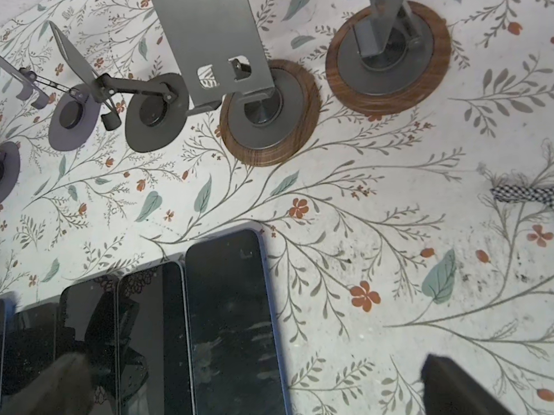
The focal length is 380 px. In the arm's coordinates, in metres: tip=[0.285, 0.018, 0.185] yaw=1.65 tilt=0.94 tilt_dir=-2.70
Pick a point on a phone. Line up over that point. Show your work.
Phone: pixel (239, 384)
Going straight down, the gripper lands at: (375, 352)
Gap right in the picture ≈ -0.094 m
Gap up in the picture ≈ -0.022 m
Picture right, in the arm's axes = (cos(yaw), sin(yaw)) = (cos(1.65), sin(1.65)) = (-0.079, 0.997)
Picture up, in the arm's axes = (-sin(yaw), cos(yaw)) = (-0.997, -0.079)
Move = gap right · picture right + gap up · picture up = -0.094 · (-0.079, 0.997) + (-0.022) · (-0.997, -0.079) = (0.029, -0.092) m
Goal = tip + move = (0.285, 0.018) + (0.029, -0.092) = (0.314, -0.074) m
Distance to move = √(0.029² + (-0.092)²) = 0.096 m
Lined up to begin with (within 0.02 m)? 0.096 ≥ 0.02, so no
